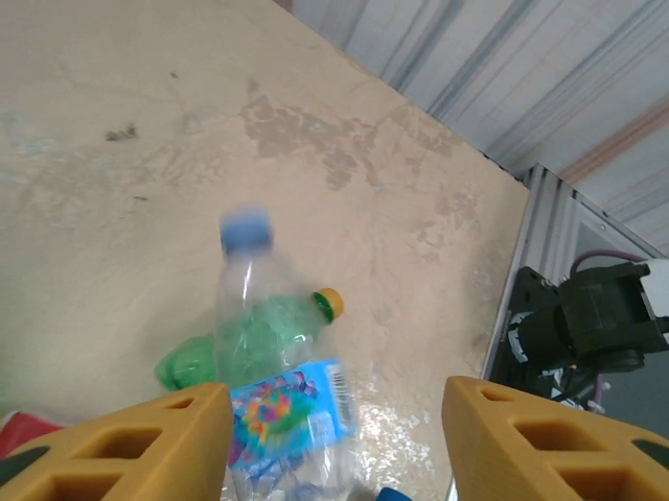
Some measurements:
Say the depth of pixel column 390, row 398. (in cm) Close to 37.5cm.
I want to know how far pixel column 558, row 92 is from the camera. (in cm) Pixel column 558, row 92 sits about 55.2cm away.
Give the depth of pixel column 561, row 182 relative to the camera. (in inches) Its depth is about 25.0in.
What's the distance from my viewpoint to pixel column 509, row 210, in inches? Around 22.0in.
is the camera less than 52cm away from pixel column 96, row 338 Yes
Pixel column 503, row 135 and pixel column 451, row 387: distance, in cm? ~63.0cm
